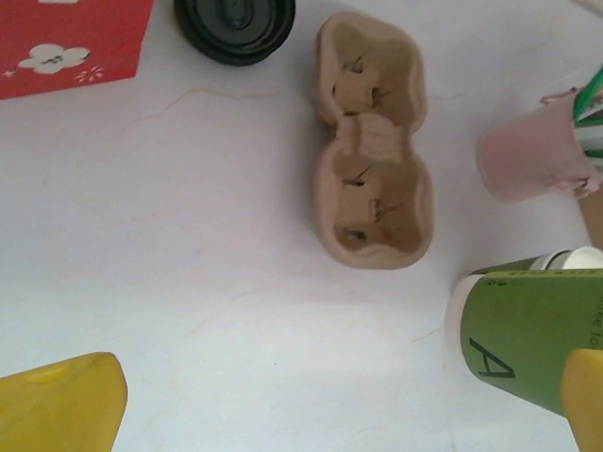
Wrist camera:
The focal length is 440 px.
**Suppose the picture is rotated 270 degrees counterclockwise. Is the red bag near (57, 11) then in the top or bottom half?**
top

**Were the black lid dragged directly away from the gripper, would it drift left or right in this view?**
left

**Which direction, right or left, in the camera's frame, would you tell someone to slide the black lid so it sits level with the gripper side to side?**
right

